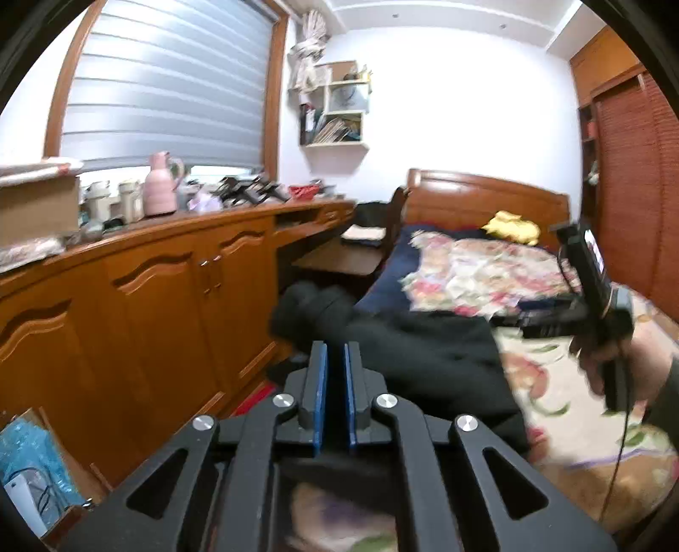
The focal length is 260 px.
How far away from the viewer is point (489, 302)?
0.713m

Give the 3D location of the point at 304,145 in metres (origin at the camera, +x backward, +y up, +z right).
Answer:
(-1.893, 1.099, -0.267)

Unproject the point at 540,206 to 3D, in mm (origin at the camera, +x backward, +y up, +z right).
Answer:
(-1562, 610, 1626)

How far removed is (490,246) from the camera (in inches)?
58.05

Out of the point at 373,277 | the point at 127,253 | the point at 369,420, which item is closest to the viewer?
the point at 369,420

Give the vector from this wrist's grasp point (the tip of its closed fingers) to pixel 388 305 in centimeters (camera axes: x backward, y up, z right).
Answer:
(-54.7, -2.8, 13.6)

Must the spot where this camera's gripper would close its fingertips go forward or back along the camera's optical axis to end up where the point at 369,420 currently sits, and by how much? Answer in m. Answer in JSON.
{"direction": "back", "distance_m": 0.058}

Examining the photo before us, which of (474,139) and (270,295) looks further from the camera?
(474,139)

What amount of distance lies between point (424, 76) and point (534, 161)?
3.821 ft

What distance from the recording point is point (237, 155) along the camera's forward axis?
1.366 meters

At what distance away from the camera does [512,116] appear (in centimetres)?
147.7

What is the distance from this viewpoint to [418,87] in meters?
1.663

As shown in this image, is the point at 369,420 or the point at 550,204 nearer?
the point at 369,420

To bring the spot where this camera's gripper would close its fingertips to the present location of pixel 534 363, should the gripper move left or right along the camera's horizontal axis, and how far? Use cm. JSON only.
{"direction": "right", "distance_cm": 40.6}

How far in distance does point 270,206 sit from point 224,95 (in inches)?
33.55

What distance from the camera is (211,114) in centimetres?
108.3

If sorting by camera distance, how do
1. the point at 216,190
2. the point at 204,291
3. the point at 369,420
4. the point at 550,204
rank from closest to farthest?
the point at 369,420
the point at 204,291
the point at 216,190
the point at 550,204

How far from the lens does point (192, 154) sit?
3.464ft

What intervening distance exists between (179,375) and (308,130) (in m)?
1.937

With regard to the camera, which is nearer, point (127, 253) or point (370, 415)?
point (370, 415)

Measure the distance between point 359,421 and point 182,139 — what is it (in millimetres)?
1393

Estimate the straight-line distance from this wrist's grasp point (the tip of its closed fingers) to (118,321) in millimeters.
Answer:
568

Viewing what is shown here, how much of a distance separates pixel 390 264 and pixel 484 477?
3.480 ft

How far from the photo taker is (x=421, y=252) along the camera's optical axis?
52.04 inches

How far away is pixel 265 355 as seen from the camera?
1023 millimetres

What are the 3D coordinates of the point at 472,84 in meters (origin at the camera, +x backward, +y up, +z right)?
(-1.505, 1.671, 1.137)

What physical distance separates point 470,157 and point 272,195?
1588mm
